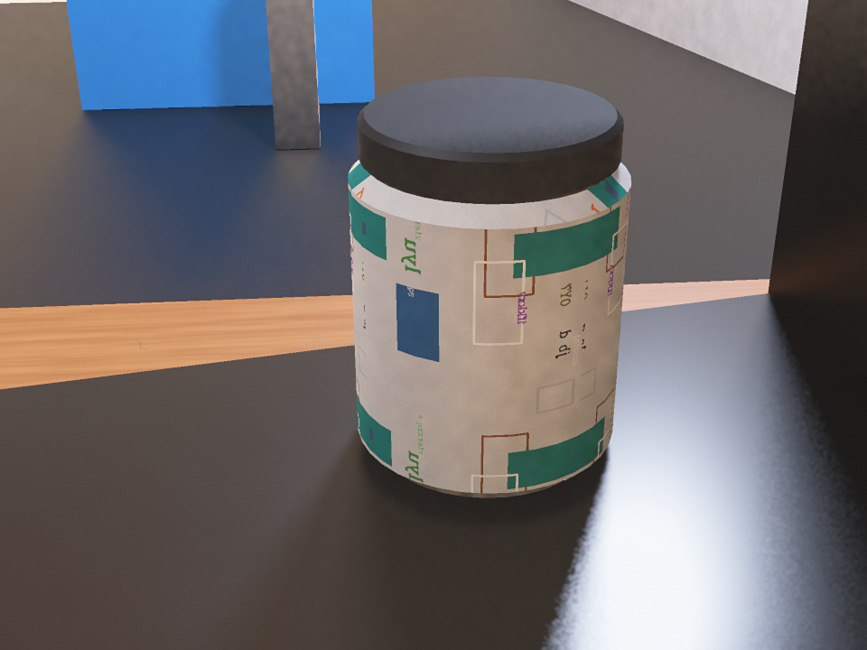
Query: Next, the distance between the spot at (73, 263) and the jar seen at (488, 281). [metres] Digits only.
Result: 2.212
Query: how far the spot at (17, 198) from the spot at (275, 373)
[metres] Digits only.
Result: 2.481
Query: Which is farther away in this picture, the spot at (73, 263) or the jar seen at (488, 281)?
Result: spot at (73, 263)
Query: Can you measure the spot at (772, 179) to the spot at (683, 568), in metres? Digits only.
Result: 2.619
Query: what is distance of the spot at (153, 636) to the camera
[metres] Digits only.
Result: 0.319
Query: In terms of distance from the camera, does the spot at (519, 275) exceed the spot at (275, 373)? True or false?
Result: false
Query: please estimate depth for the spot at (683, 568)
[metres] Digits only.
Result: 0.343
